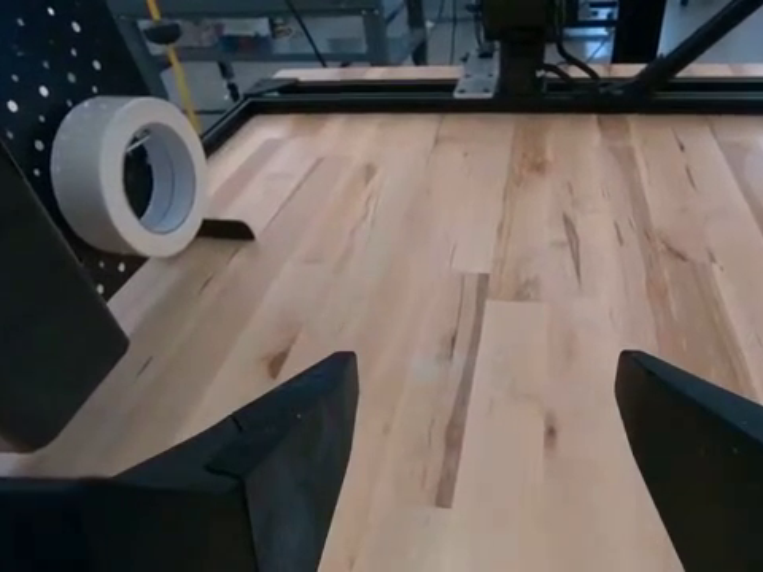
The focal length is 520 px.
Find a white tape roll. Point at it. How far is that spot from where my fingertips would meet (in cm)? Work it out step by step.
Where the fingertips would meet: at (493, 381), depth ≈ 11.0 cm
White tape roll: at (100, 126), depth ≈ 32.8 cm
Forward = object depth - fingertip depth = 32.8 - 11.0 = 21.8 cm
Right of the fingertips ≈ -23.2 cm
Down from the fingertips ≈ -12.5 cm
Straight-line distance = √(forward² + right² + down²) = √(21.8² + (-23.2)² + (-12.5)²) = 34.2 cm
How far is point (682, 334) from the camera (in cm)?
34.9
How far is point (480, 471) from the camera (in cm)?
28.3
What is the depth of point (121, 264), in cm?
38.9
